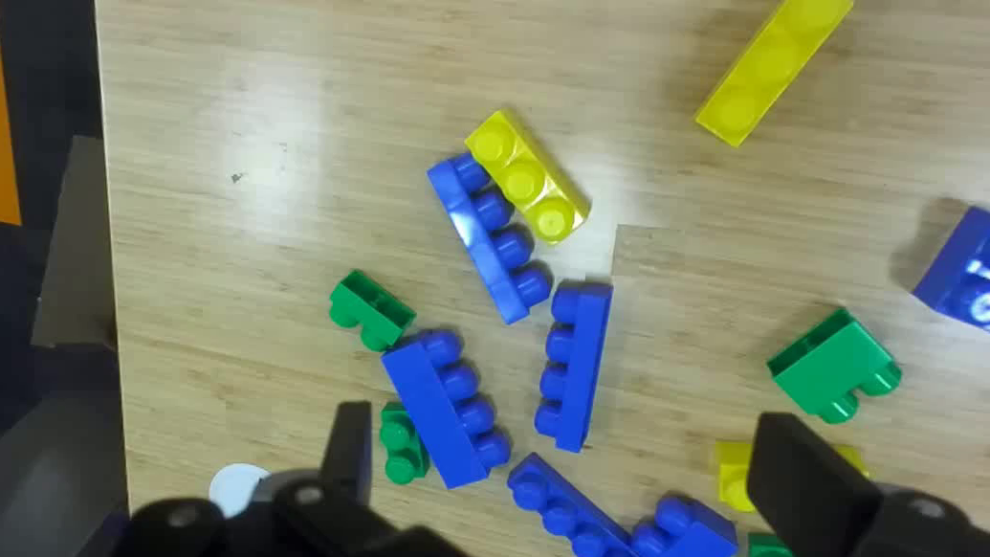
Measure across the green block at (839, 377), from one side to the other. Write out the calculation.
Physical span ≈ 6.1 cm
Edge pixels: (807, 333), (858, 402)
Span in the image = √((858 - 807)² + (402 - 333)²) = 86 px
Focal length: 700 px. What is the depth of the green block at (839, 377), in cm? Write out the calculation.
Depth = focal length · physical span / span in the image = 700 · 6.1 / 86 = 49.7 cm
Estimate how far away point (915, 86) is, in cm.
43.2
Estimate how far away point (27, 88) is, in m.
1.72
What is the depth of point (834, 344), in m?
0.47
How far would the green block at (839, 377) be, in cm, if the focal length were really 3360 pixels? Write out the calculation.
Depth = focal length · physical span / span in the image = 3360 · 6.1 / 86 = 238.3 cm
